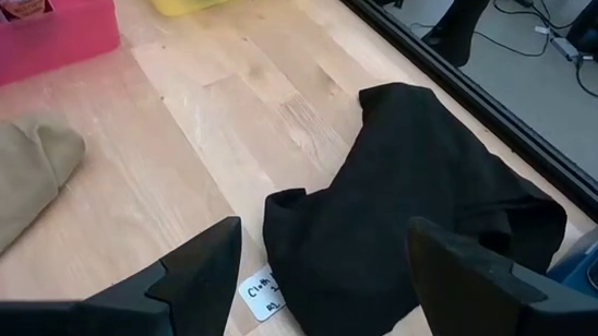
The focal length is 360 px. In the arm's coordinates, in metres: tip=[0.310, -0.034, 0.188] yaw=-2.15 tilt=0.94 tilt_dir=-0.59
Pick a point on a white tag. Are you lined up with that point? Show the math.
White tag: at (260, 292)
Going straight down, the gripper lands at: (300, 329)
Gap right in the image: about -0.033 m
Gap up in the image: about 0.030 m
Image right, in the arm's axes = (cos(yaw), sin(yaw)) = (cos(-2.15), sin(-2.15)) = (-0.547, -0.837)
Image up, in the arm's axes = (-sin(yaw), cos(yaw)) = (0.837, -0.547)
Move = gap right * image right + gap up * image up = -0.033 * (-0.547, -0.837) + 0.030 * (0.837, -0.547) = (0.043, 0.011) m
Goal = tip + move = (0.310, -0.034) + (0.043, 0.011) = (0.353, -0.023) m
Length of the move = sqrt(0.043^2 + 0.011^2) = 0.044 m
Lined up (within 0.02 m)? 0.044 >= 0.02, so no
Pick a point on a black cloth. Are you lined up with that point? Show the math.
Black cloth: at (420, 171)
Going straight down, the gripper lands at: (300, 329)
Gap right in the image: about 0.109 m
Gap up in the image: about 0.132 m
Image right, in the arm's axes = (cos(yaw), sin(yaw)) = (cos(-2.15), sin(-2.15)) = (-0.547, -0.837)
Image up, in the arm's axes = (-sin(yaw), cos(yaw)) = (0.837, -0.547)
Move = gap right * image right + gap up * image up = 0.109 * (-0.547, -0.837) + 0.132 * (0.837, -0.547) = (0.051, -0.163) m
Goal = tip + move = (0.310, -0.034) + (0.051, -0.163) = (0.361, -0.197) m
Length of the move = sqrt(0.051^2 + (-0.163)^2) = 0.171 m
Lined up (within 0.02 m)? 0.171 >= 0.02, so no
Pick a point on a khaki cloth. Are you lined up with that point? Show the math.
Khaki cloth: at (8, 166)
Going straight down, the gripper lands at: (300, 329)
Gap right in the image: about -0.243 m
Gap up in the image: about 0.116 m
Image right, in the arm's axes = (cos(yaw), sin(yaw)) = (cos(-2.15), sin(-2.15)) = (-0.547, -0.837)
Image up, in the arm's axes = (-sin(yaw), cos(yaw)) = (0.837, -0.547)
Move = gap right * image right + gap up * image up = -0.243 * (-0.547, -0.837) + 0.116 * (0.837, -0.547) = (0.230, 0.140) m
Goal = tip + move = (0.310, -0.034) + (0.230, 0.140) = (0.540, 0.106) m
Length of the move = sqrt(0.230^2 + 0.140^2) = 0.269 m
Lined up (within 0.02 m)? 0.269 >= 0.02, so no
